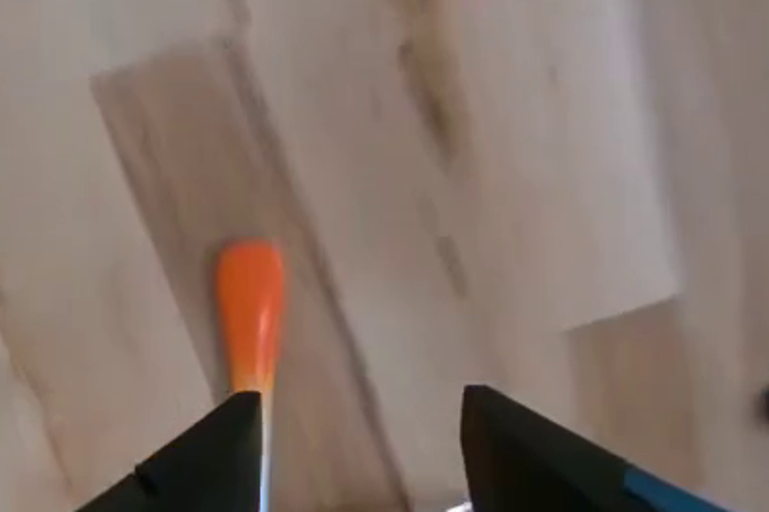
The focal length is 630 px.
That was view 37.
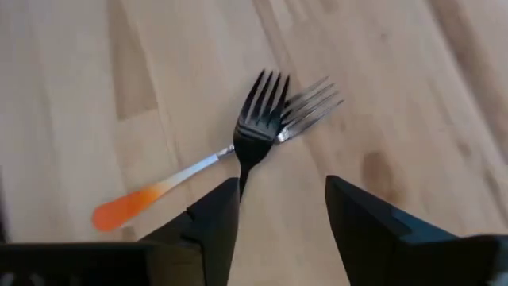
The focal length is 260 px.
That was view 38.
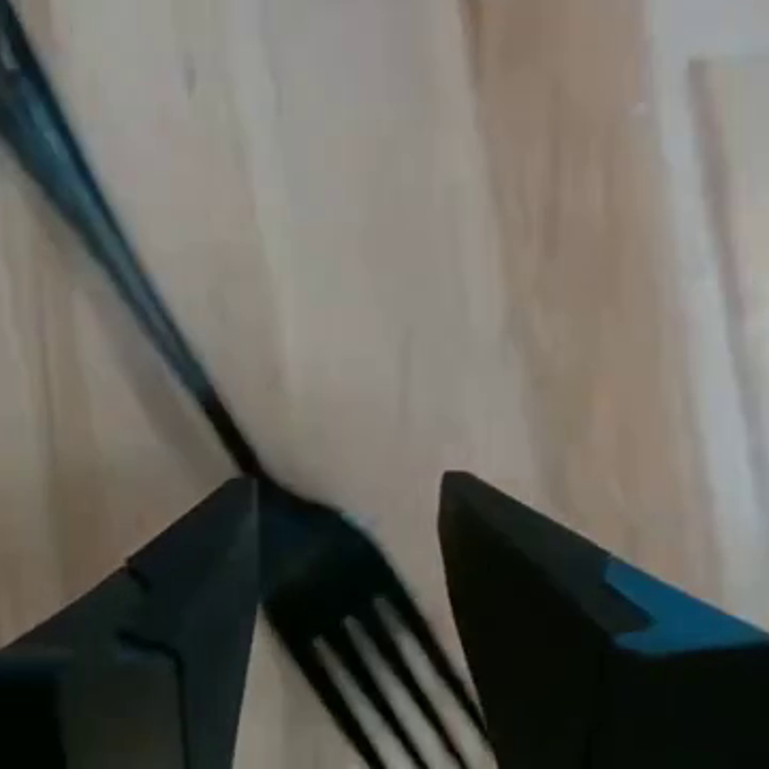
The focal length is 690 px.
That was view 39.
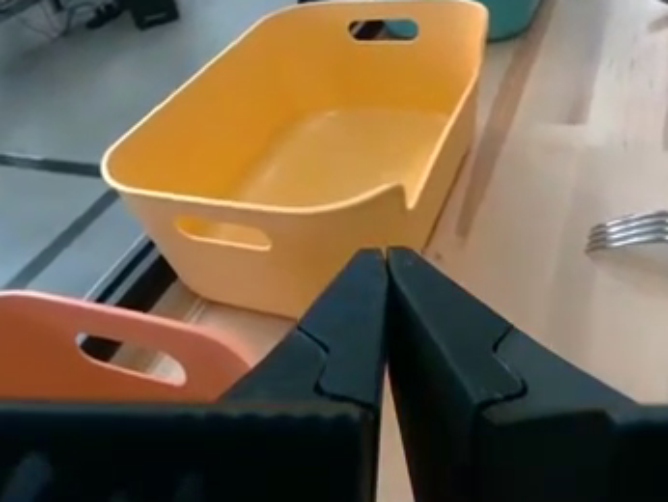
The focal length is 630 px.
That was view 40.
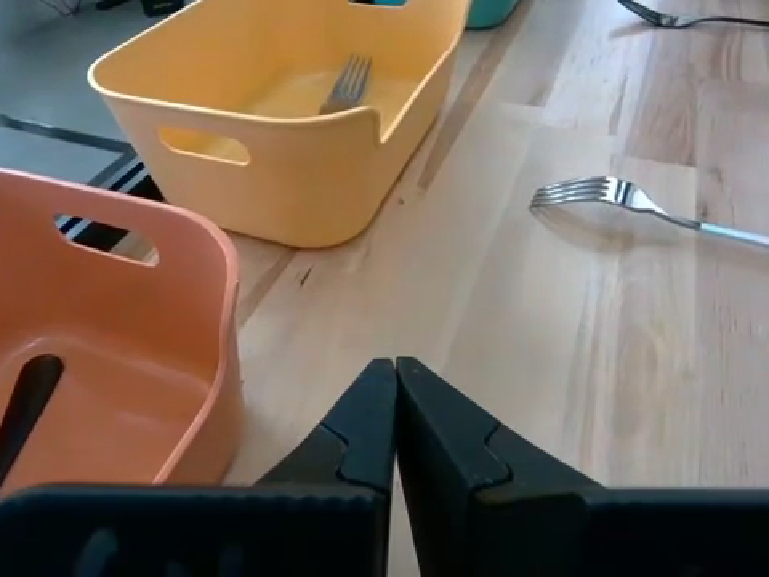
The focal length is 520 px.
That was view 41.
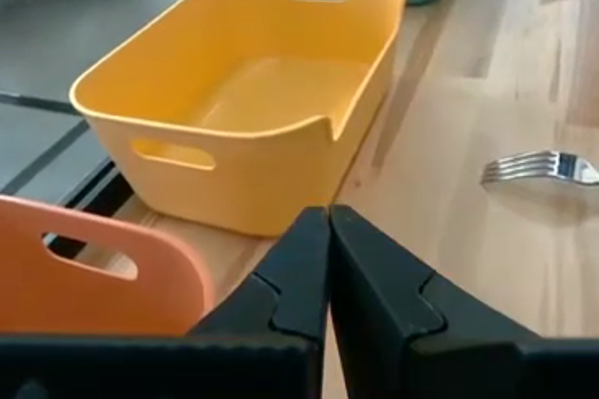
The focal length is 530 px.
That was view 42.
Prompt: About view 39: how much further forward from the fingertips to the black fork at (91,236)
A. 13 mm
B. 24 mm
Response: B.

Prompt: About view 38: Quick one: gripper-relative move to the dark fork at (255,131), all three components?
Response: 12 mm left, 10 mm up and 44 mm forward

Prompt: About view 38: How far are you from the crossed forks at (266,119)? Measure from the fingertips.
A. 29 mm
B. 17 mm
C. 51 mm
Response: C.

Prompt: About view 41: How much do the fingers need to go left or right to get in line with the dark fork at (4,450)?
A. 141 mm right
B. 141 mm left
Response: B.

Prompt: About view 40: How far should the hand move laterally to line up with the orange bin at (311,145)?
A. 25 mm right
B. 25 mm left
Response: B.

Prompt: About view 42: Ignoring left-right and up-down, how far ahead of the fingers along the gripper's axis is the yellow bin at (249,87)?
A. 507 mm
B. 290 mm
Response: B.

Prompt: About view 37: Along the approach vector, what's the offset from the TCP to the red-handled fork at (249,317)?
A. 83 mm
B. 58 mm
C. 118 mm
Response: B.

